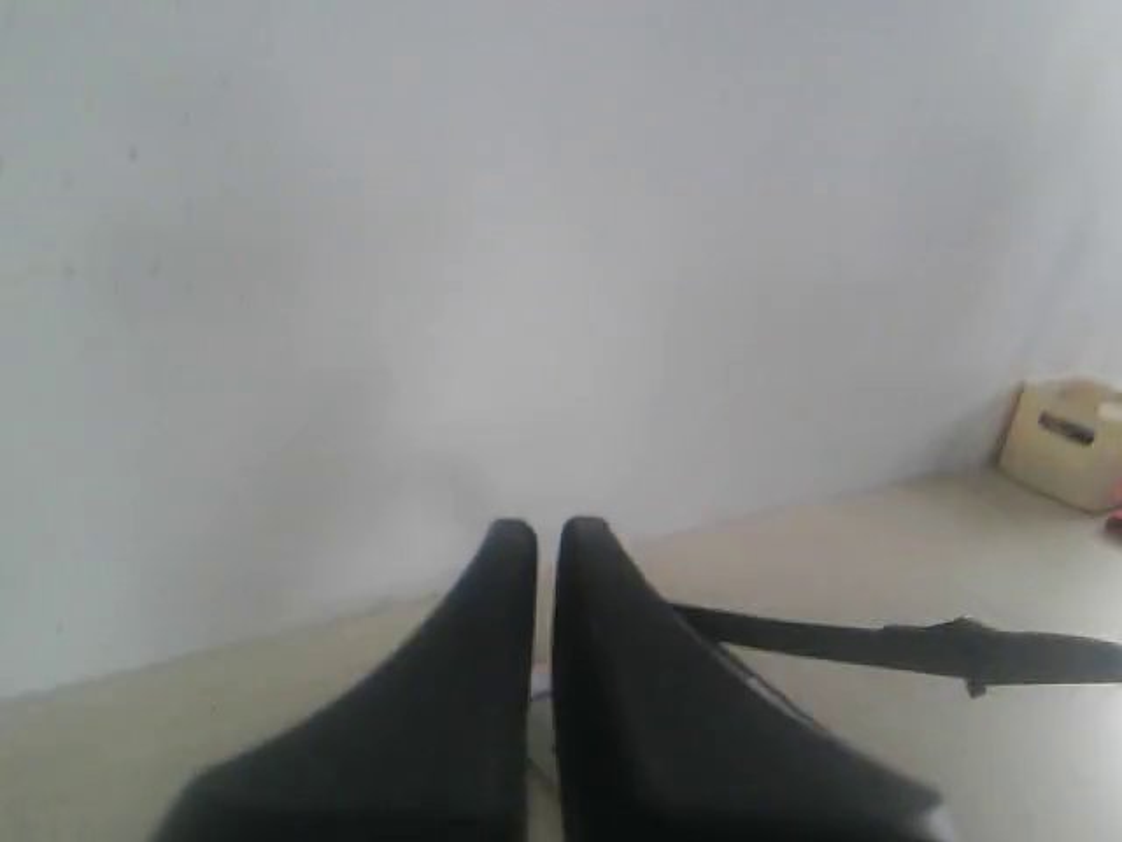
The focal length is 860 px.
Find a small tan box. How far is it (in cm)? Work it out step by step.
Position in the image: (1066, 442)
Endpoints: (1058, 379), (1058, 502)
Size in pixels = 502 - 379 = 123 px
Actual size ≈ 14.5 cm
Depth = focal length × actual size / size in pixels = 860 × 14.5 / 123 = 101.4 cm
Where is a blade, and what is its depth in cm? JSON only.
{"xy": [840, 635], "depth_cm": 58.7}
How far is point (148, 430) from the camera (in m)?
0.508
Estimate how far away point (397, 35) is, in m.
0.499
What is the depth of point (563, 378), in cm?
66.1
